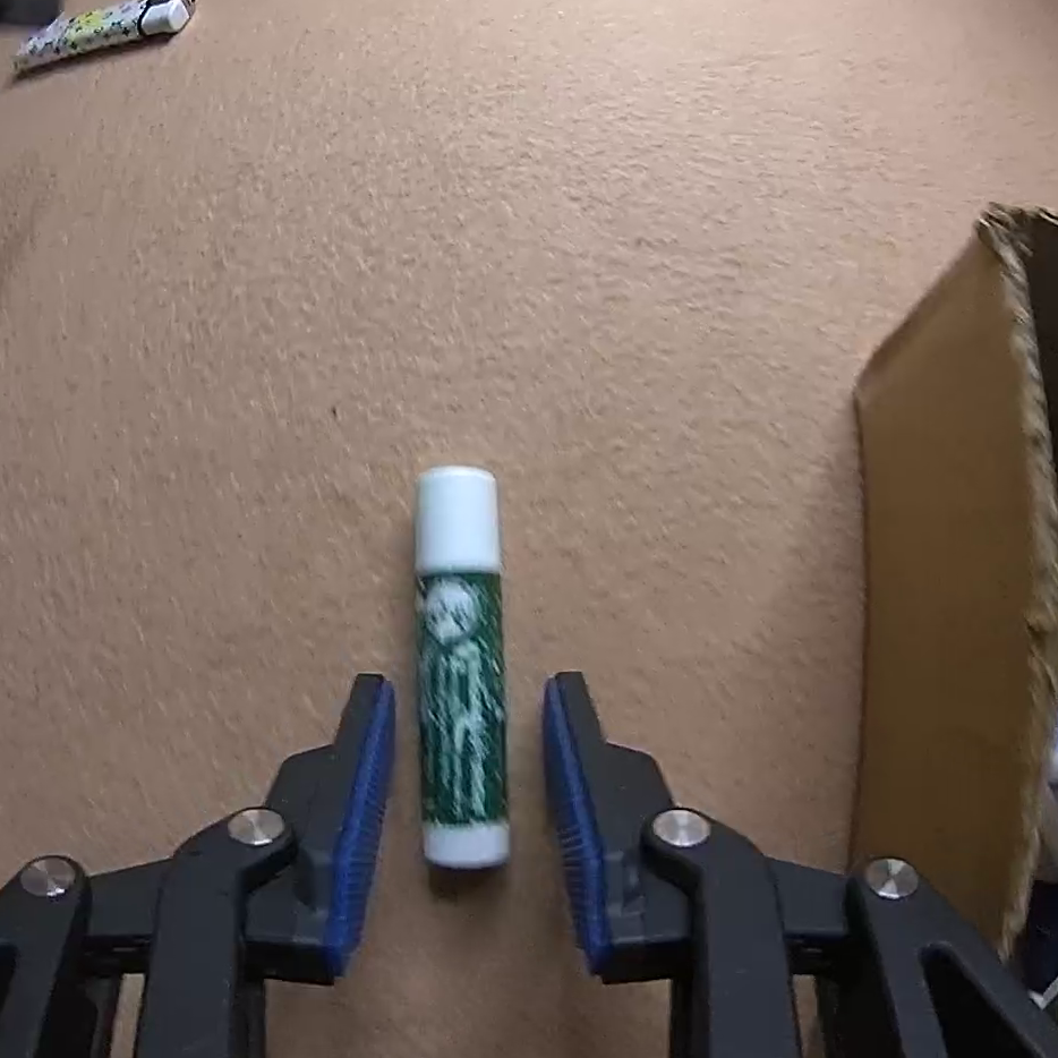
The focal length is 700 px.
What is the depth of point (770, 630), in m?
0.127
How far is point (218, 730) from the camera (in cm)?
13.5
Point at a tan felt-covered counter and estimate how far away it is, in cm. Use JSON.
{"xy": [463, 206], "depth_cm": 15.6}
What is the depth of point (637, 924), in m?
0.068
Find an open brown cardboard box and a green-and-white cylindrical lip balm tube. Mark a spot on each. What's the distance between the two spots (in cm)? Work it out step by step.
Open brown cardboard box: at (945, 546), depth: about 9.2 cm
Green-and-white cylindrical lip balm tube: at (460, 670), depth: about 11.7 cm
Gap in the image plane: about 7.9 cm
Depth gap = 11.7 - 9.2 = 2.5 cm
Distance = sqrt(gap in the image plane^2 + depth gap^2) = sqrt(7.9^2 + 2.5^2) = 8.3 cm
